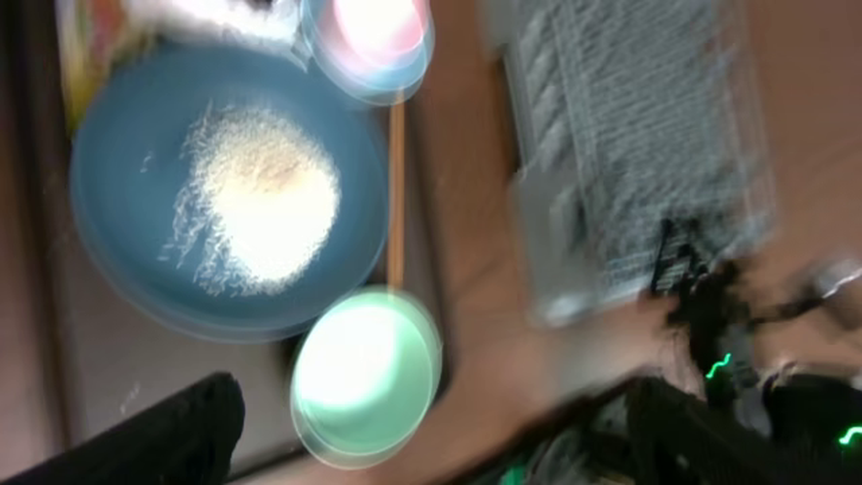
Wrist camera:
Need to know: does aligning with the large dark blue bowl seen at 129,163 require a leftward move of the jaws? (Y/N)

Y.

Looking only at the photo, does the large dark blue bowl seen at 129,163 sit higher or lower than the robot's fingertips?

Higher.

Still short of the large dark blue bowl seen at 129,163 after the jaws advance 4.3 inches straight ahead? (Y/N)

Y.

